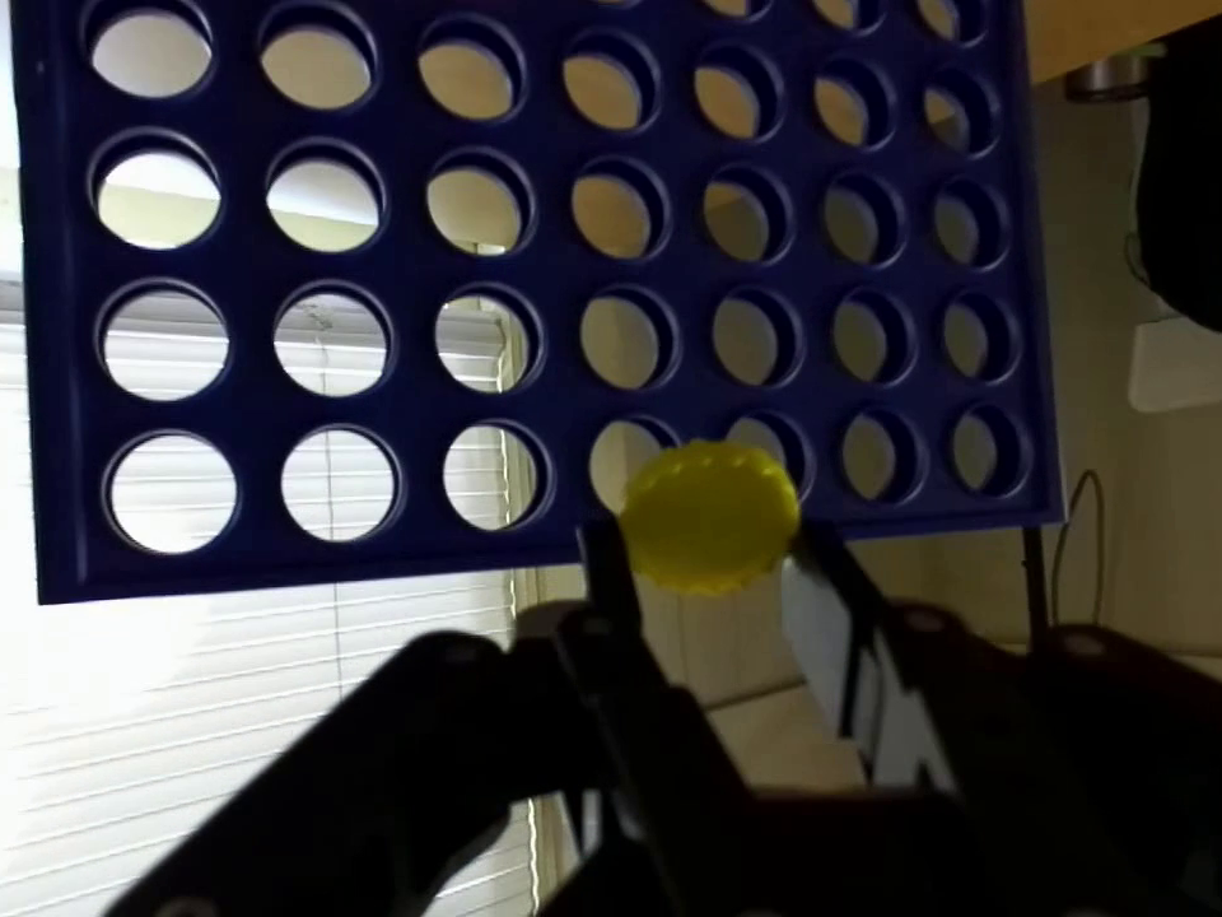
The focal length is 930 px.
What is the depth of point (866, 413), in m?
0.249
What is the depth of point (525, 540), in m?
0.217
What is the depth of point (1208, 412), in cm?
99.4
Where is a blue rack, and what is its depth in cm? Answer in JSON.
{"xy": [554, 270], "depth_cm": 22.3}
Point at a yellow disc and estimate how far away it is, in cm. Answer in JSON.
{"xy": [712, 517], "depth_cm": 16.4}
